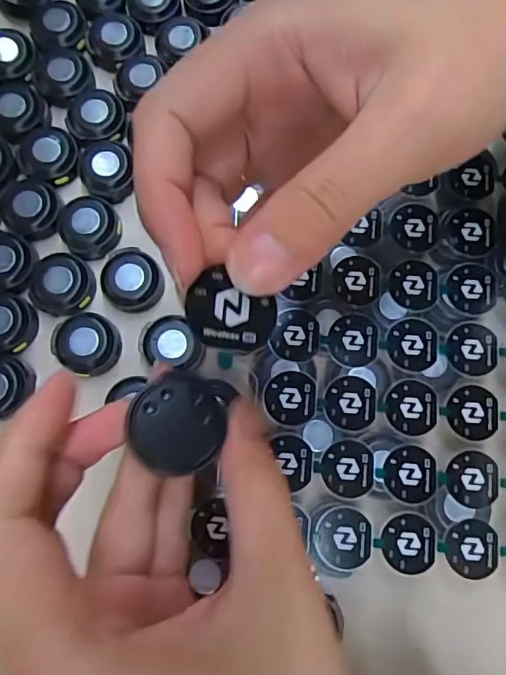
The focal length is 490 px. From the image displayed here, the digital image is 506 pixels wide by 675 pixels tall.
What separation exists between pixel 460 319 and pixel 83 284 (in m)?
0.180

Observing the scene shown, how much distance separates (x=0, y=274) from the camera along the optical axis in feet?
0.778

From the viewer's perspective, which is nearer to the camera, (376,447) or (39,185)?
(376,447)

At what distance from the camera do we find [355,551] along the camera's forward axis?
0.691 ft

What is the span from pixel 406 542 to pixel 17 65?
302 millimetres

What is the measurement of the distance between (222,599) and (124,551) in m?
0.036

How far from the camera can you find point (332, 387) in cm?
22.5

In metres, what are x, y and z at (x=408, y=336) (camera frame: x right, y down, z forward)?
(0.073, 0.000, 0.229)

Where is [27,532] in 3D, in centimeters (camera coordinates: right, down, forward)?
(-5.2, 4.5, 11.3)

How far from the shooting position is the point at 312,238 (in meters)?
0.122

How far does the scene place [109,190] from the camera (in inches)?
9.80

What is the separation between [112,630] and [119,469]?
5.1 centimetres

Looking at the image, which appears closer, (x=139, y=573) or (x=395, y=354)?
(x=139, y=573)

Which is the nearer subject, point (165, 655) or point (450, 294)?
point (165, 655)

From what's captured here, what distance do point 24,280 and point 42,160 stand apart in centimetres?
6.2

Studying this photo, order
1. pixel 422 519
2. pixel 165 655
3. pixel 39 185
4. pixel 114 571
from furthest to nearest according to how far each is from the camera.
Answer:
pixel 39 185 → pixel 422 519 → pixel 114 571 → pixel 165 655

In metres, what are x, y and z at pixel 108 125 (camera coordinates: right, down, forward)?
(-0.074, -0.109, 0.253)

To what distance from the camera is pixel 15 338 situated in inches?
9.18

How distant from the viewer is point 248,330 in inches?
5.06

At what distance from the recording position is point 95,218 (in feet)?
0.795

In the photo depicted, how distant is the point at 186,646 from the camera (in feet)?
0.362

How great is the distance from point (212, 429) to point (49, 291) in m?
0.131

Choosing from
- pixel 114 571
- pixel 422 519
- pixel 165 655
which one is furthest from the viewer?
pixel 422 519
